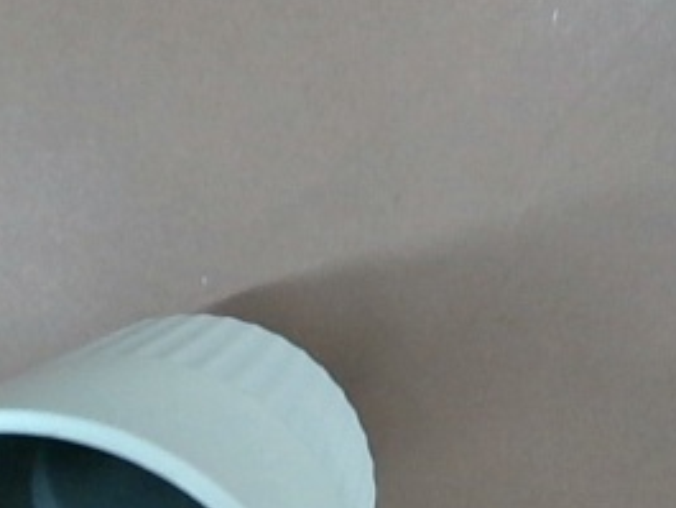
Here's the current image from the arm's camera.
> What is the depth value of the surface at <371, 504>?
Depth: 21.0 cm.
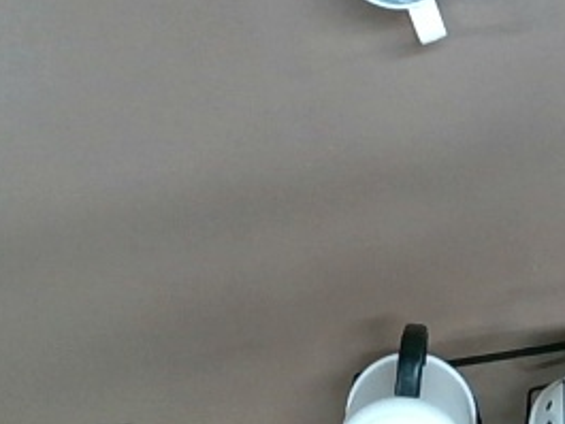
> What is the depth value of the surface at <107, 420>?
Depth: 73.2 cm.
